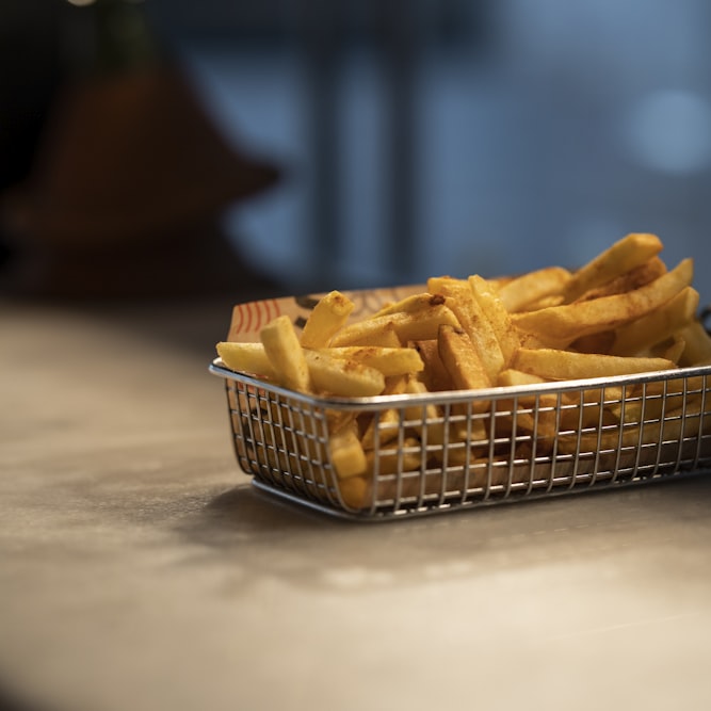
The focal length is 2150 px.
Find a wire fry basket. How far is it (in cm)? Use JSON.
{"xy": [518, 426], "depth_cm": 83.5}
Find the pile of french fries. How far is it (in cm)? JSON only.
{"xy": [489, 357], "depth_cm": 83.1}
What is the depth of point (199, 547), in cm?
81.1
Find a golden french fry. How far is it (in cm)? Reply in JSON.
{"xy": [603, 310], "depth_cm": 85.6}
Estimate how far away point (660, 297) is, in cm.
86.9
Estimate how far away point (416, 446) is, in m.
0.815
